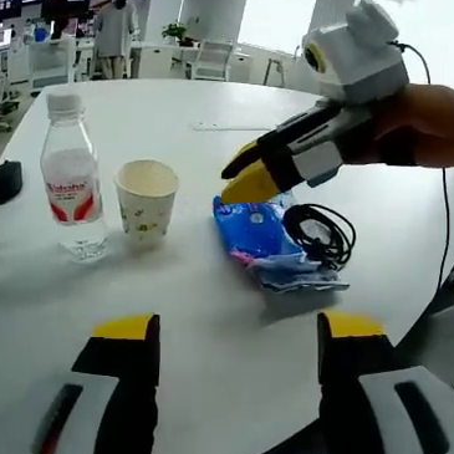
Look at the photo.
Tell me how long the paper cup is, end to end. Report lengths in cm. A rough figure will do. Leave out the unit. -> 10
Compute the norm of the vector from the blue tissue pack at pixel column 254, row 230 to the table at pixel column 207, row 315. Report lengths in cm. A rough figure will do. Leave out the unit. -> 12
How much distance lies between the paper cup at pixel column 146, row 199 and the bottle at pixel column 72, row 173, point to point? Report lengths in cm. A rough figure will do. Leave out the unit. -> 8
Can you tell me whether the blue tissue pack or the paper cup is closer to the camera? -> paper cup
